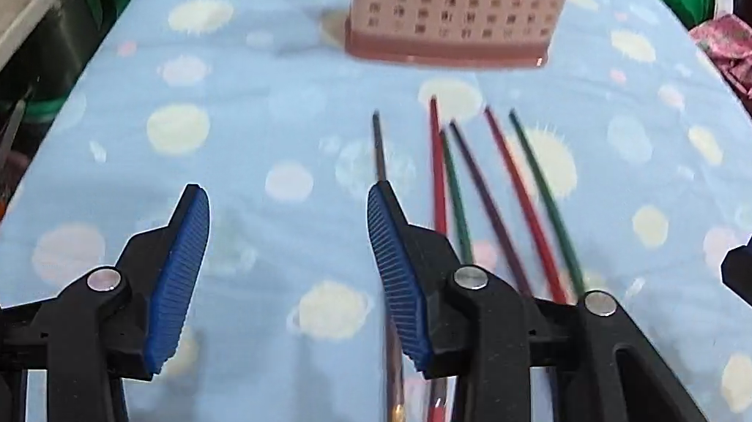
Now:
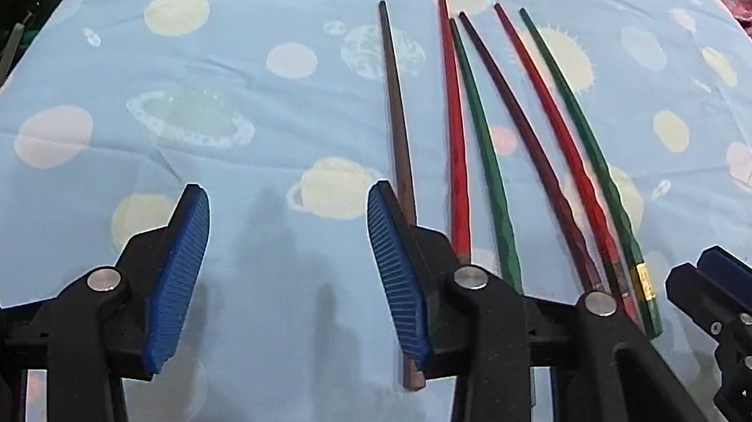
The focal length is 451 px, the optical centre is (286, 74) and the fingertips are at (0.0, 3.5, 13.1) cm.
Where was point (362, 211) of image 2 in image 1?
[354, 330]
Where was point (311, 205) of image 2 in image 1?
[308, 327]
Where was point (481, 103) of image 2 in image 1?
[466, 219]
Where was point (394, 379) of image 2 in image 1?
out of view
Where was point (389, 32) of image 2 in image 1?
[382, 147]
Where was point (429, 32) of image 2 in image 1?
[420, 144]
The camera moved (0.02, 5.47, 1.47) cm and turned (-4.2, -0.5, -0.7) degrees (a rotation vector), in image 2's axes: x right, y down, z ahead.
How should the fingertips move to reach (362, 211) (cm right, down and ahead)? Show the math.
In image 1: (354, 330)
Lens distortion: too large to triangulate
Depth by eye ≈ 19.5 cm
Right of the camera ≈ 3.4 cm
Down from the camera ≈ 6.2 cm
From the fingertips = (right, down, depth) − fingertips = (3.4, 6.2, 19.5) − (0.0, 3.5, 13.1) = (3.4, 2.7, 6.4) cm
Would the fingertips close on that exact spot? no
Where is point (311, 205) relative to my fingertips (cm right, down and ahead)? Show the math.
In image 1: (308, 327)
Lens distortion: too large to triangulate
Depth by eye ≈ 19.8 cm
Right of the camera = (x − centre x) × depth ÷ focal length = (311 − 286) × 19.8 ÷ 451 = 1.1 cm
Down from the camera = (y − centre y) × depth ÷ focal length = (205 − 74) × 19.8 ÷ 451 = 5.8 cm
From the fingertips = (right, down, depth) − fingertips = (1.1, 5.8, 19.8) − (0.0, 3.5, 13.1) = (1.1, 2.3, 6.7) cm
Would the fingertips close on that exact spot? no
